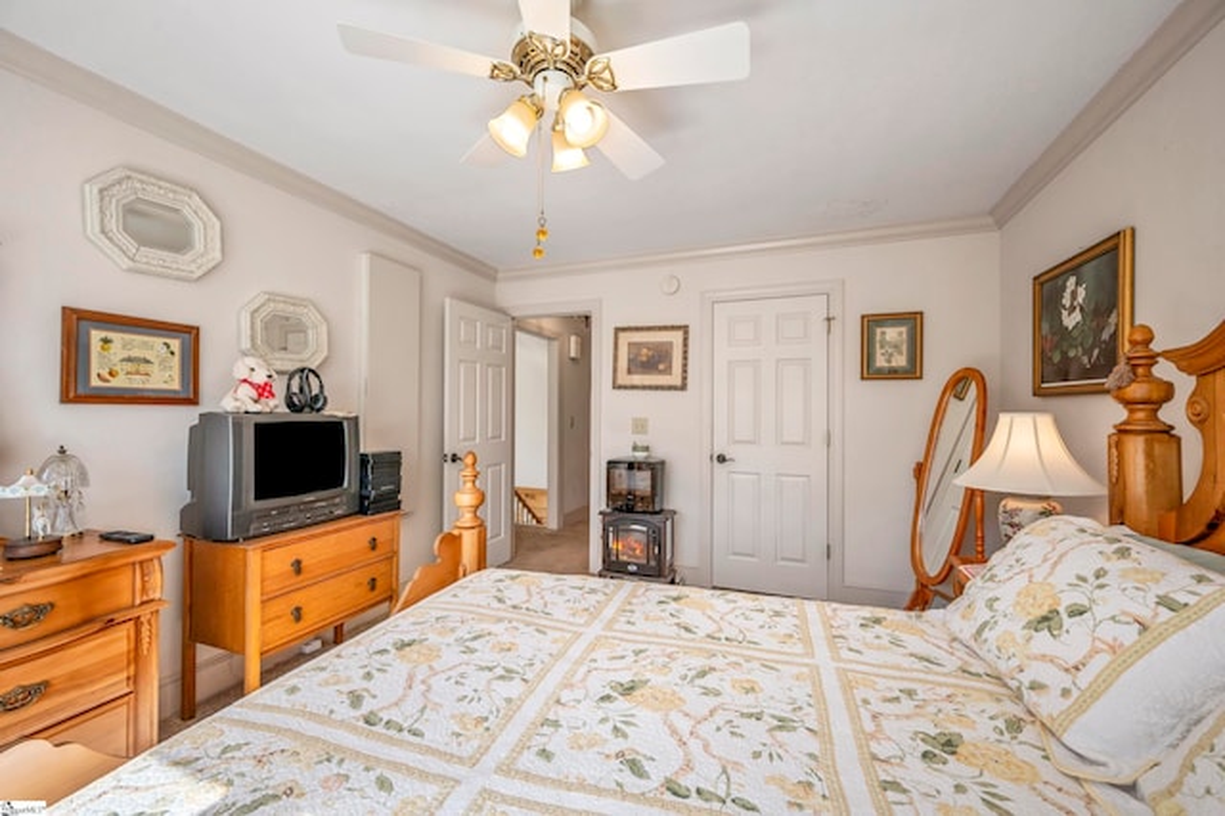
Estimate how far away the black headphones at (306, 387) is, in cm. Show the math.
Opposite edges: (305, 367), (306, 413)
True size ≈ 22.0 cm
Size in the image = sqrt((306 - 305)^2 + (413 - 367)^2) = 46 px
Focal length ≈ 500 px
Depth = focal length * true size / size in the image = 500 * 22.0 / 46 = 239.1 cm
